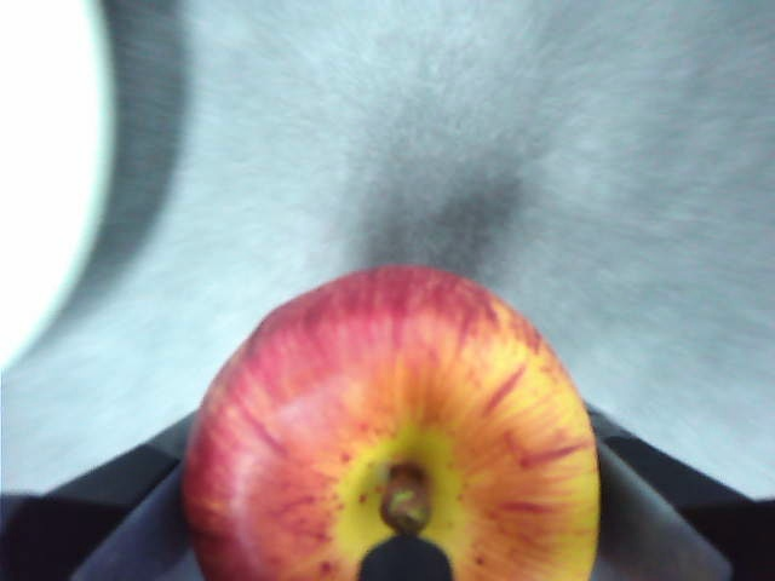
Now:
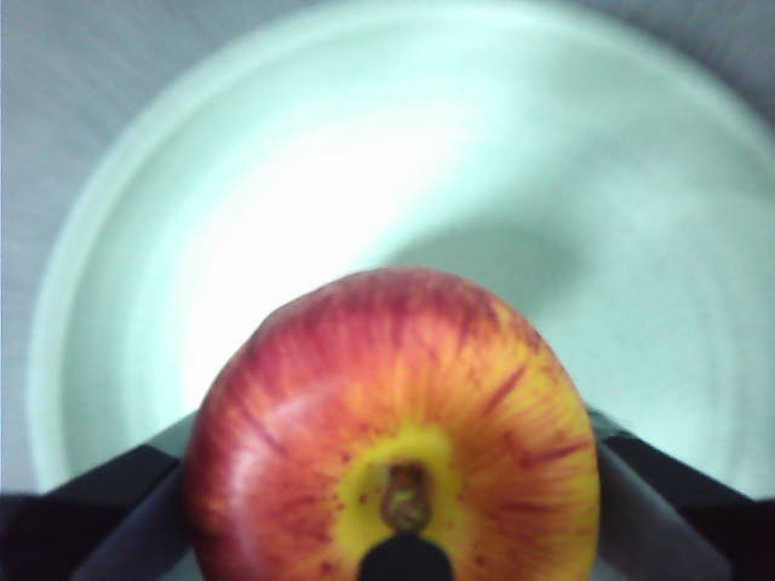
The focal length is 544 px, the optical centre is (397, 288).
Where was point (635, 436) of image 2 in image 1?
on the gripper
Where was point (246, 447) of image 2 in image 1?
moved
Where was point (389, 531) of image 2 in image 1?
moved
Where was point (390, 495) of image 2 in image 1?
moved
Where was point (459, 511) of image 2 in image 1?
moved
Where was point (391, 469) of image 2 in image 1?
moved
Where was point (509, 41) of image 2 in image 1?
out of view
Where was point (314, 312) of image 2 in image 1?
moved
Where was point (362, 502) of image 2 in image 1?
moved
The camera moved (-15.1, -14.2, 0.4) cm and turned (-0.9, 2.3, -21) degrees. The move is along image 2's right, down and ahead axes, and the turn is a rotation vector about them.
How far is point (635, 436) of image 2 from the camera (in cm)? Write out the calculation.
Same point in image 1: it moves with the camera, so can't triangulate
Estimated depth ~ 10.5 cm
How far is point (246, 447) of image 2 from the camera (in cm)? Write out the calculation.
Same point in image 1: it moved, so can't triangulate
Estimated depth ~ 8.7 cm
